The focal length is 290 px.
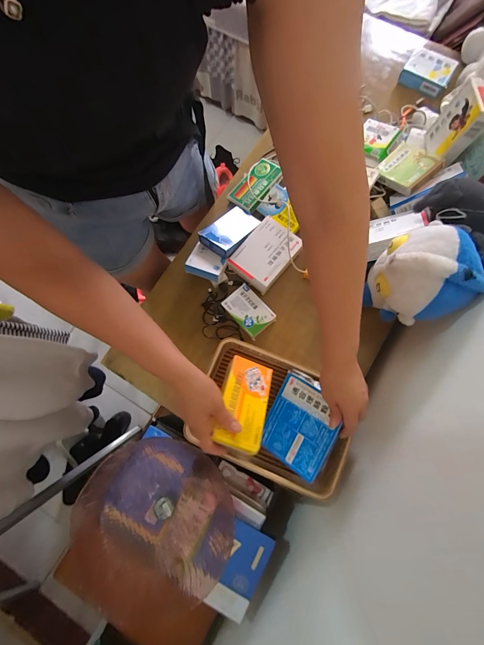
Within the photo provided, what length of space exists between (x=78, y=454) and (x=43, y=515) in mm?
278

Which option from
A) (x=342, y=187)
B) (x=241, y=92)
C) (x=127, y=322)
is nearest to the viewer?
(x=342, y=187)

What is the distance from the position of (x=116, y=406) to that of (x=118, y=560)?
66.1 cm

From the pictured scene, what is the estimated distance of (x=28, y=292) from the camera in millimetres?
316

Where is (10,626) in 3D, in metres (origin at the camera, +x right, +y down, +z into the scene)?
(-0.687, 0.903, 0.858)

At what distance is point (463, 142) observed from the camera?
0.564m

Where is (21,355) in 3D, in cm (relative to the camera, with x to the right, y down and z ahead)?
(-39.1, 5.9, 51.3)

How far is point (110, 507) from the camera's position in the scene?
1.658ft

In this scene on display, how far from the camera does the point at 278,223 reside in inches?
24.67

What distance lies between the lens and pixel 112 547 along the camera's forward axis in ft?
1.566

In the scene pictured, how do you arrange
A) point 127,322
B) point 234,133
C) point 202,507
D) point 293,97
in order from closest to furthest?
point 293,97 < point 127,322 < point 202,507 < point 234,133

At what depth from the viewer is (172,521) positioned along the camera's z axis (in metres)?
0.513

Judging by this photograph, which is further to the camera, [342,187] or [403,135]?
[403,135]

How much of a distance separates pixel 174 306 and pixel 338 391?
1.263ft

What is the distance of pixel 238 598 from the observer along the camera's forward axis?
19.09 inches

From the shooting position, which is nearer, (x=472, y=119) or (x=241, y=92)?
(x=472, y=119)

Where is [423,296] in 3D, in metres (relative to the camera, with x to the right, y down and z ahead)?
(0.271, -0.040, 0.432)

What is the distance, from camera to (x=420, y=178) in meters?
0.582

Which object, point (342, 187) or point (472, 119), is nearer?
point (342, 187)

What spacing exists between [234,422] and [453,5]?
4.347ft

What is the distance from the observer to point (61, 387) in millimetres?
599

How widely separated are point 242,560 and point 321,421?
11.01 inches

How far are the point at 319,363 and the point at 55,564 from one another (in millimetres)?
1189
